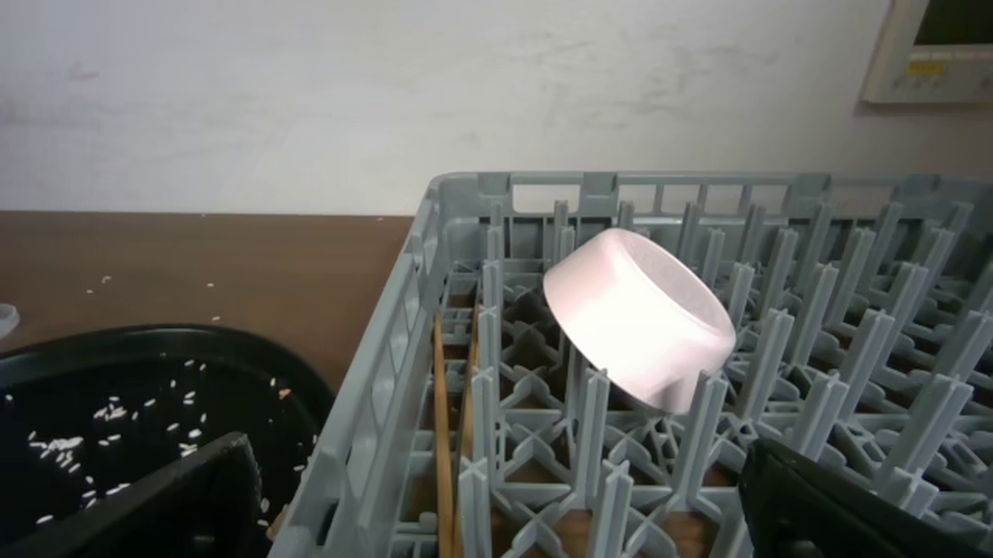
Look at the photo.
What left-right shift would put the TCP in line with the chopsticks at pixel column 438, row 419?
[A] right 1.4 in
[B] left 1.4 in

[B]

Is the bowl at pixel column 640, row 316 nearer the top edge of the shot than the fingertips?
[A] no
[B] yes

[B]

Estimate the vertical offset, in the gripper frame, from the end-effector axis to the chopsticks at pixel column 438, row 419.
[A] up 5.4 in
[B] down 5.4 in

[B]

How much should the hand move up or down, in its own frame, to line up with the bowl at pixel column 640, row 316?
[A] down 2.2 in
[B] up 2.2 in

[A]

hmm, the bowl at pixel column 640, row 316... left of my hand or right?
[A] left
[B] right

[B]

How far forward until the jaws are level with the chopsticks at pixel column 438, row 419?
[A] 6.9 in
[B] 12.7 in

[A]

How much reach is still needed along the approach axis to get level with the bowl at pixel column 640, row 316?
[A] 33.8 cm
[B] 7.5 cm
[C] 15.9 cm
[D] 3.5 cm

[C]

